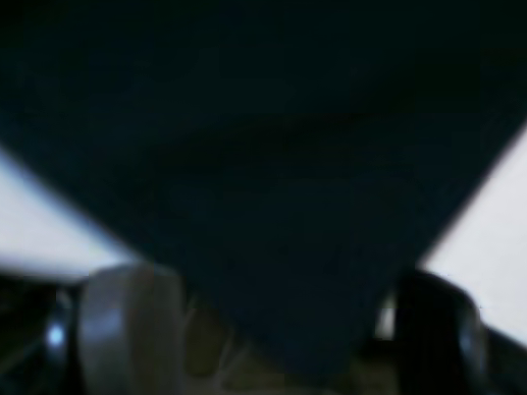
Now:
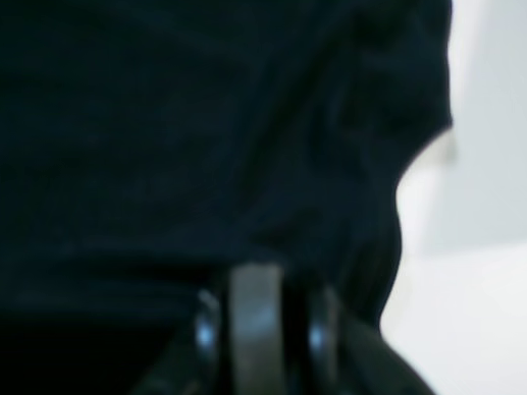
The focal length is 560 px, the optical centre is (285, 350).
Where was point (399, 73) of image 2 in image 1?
out of view
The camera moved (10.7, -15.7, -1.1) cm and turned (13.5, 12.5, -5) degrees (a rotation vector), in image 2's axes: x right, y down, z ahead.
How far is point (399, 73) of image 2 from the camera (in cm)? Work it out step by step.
Same point in image 1: out of view, so can't triangulate
Estimated depth ≈ 25.3 cm
